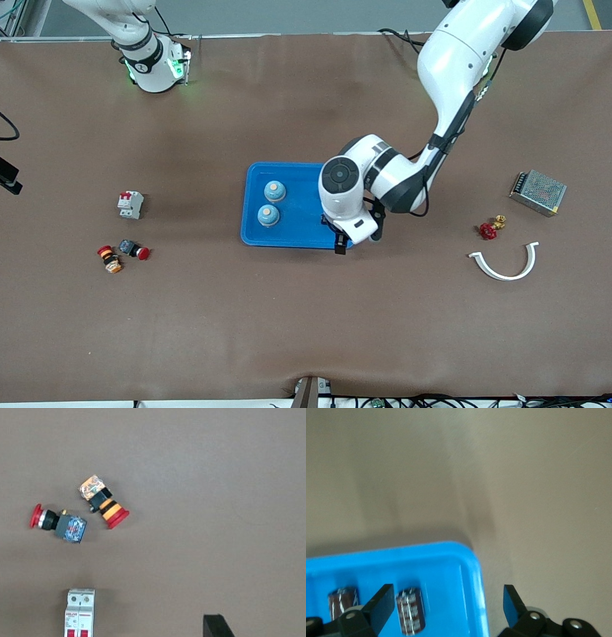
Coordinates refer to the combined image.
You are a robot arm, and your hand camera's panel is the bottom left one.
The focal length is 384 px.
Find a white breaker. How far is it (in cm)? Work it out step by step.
Pixel: (80, 618)
Endpoints: (64, 619), (92, 620)
Size in the image = sqrt((92 - 64)^2 + (620 - 619)^2) = 28 px
Real size ≈ 3.8 cm
Distance from the camera = focal length * real size / size in the image = 384 * 3.8 / 28 = 52.1 cm
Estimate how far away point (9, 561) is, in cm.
56.7
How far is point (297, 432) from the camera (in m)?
0.57
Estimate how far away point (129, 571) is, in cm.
56.7
